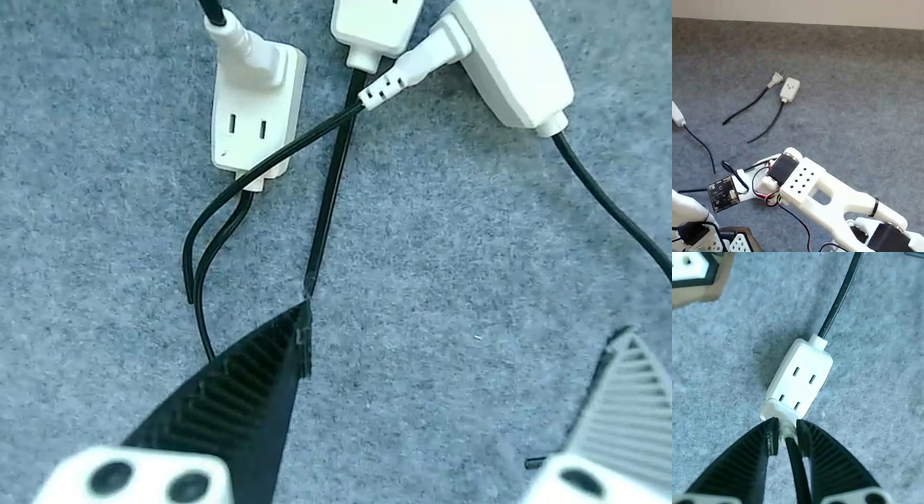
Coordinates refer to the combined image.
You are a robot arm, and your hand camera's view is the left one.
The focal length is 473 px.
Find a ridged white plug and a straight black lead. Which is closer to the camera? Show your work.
Ridged white plug: pixel (420, 63), depth ≈ 15.0 cm
Straight black lead: pixel (333, 178), depth ≈ 18.6 cm
Depths: 15.0 < 18.6
Closer to the camera: ridged white plug
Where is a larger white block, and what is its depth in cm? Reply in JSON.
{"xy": [509, 63], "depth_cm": 14.4}
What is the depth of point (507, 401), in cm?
20.8
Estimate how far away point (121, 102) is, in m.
0.19
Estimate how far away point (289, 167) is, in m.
0.19
